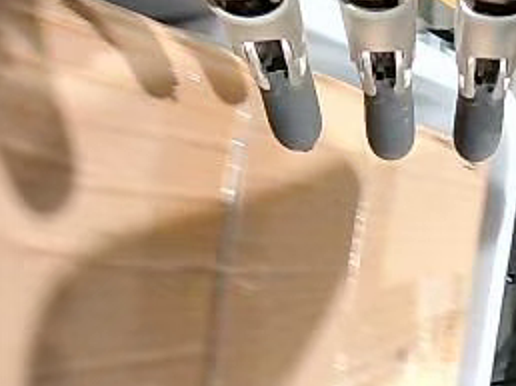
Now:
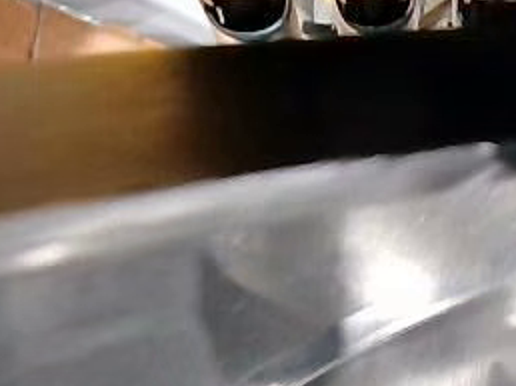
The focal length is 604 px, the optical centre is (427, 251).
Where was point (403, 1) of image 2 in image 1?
on the gripper
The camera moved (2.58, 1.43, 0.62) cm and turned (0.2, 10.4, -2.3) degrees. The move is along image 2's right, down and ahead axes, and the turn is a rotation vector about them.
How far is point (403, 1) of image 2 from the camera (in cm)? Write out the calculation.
Same point in image 1: it moves with the camera, so can't triangulate
Estimated depth ≈ 10.4 cm
